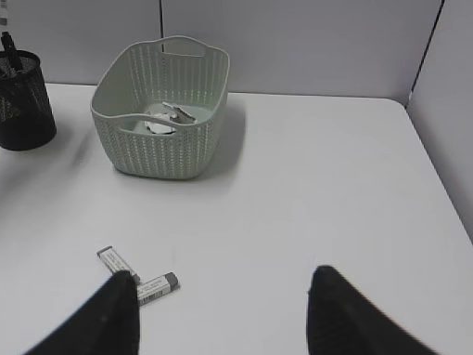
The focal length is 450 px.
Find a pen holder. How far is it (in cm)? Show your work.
Pixel: (15, 98)
Opposite edges: (1, 51), (26, 150)
Span in the image = sqrt((26 - 1)^2 + (150 - 51)^2) = 102 px
Physical span: about 12.4 cm
Depth = focal length * physical span / span in the image = 450 * 12.4 / 102 = 54.7 cm
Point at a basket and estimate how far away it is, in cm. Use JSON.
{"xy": [148, 74], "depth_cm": 66.0}
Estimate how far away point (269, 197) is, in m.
0.546
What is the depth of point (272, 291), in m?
0.445
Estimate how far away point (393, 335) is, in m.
0.085
